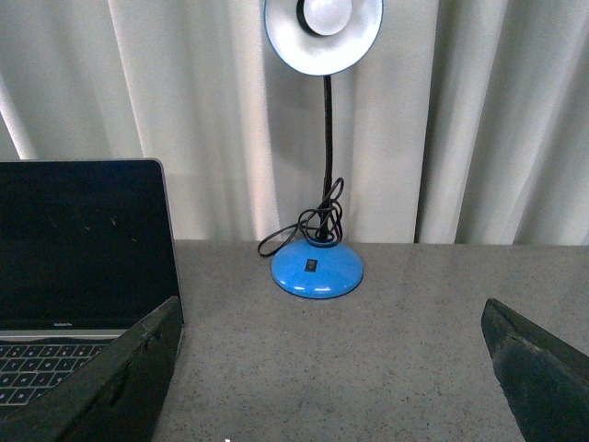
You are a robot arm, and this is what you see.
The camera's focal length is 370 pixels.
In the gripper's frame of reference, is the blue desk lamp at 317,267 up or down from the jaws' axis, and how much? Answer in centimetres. The TCP, moving up or down in gripper coordinates to center on the blue desk lamp at 317,267, needs to go 24.5 centimetres down.
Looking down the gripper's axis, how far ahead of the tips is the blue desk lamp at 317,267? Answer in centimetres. Only counting the approach direction, the blue desk lamp at 317,267 is forward of the fingertip plane by 34.9 centimetres.
